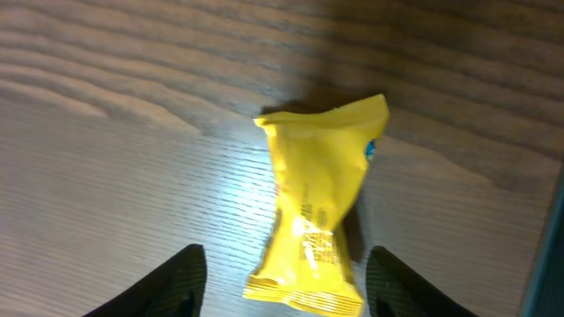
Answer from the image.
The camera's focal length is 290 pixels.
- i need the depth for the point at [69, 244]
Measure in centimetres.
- Somewhere near 20.9 cm.
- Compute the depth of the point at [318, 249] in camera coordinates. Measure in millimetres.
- About 129 mm from the camera.
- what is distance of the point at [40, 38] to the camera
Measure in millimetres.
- Around 163 mm.
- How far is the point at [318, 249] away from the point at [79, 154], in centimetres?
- Best guess: 16.3 cm.
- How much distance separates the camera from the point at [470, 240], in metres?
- It's about 0.159 m away.
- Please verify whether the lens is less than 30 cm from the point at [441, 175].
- yes
